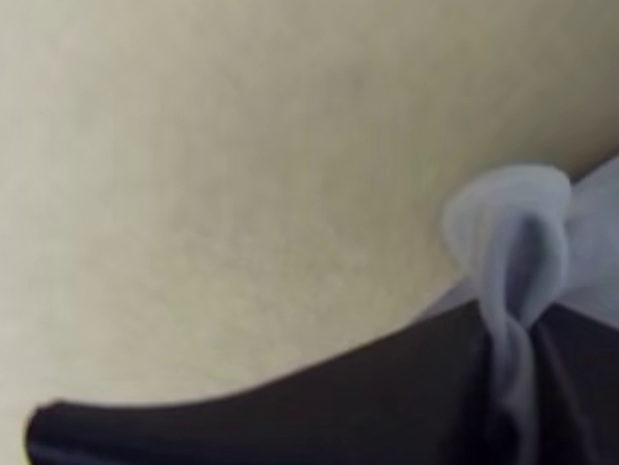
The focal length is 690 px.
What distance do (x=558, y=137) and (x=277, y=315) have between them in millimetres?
84

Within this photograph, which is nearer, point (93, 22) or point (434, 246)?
point (93, 22)

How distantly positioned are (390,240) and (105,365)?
7.7 cm

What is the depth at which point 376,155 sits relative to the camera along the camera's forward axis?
6.20 inches

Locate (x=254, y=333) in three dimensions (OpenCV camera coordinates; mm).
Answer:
(-14, 24, 165)

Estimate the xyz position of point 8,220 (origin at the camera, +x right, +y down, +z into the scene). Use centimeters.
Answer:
(-6.9, 0.0, 14.5)

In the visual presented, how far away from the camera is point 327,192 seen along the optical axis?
0.158m

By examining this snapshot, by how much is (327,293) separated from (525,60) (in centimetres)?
7.5

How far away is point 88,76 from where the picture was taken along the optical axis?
0.455 feet

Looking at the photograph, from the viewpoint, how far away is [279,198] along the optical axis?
0.512 feet

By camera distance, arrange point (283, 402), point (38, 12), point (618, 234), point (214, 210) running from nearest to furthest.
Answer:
1. point (283, 402)
2. point (38, 12)
3. point (214, 210)
4. point (618, 234)

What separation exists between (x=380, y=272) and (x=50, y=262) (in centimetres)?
7.9

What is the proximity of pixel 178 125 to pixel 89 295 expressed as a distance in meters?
0.045

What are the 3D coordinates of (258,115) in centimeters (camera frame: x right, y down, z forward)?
(-1.2, -2.5, 14.9)

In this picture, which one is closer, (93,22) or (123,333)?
(93,22)

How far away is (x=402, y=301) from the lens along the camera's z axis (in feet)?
0.561

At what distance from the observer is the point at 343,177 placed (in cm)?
15.8

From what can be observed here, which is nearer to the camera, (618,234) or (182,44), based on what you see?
(182,44)

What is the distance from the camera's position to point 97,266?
152 mm

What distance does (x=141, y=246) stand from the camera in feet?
0.501

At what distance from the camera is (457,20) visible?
0.151m

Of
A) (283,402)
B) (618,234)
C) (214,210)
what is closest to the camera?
(283,402)
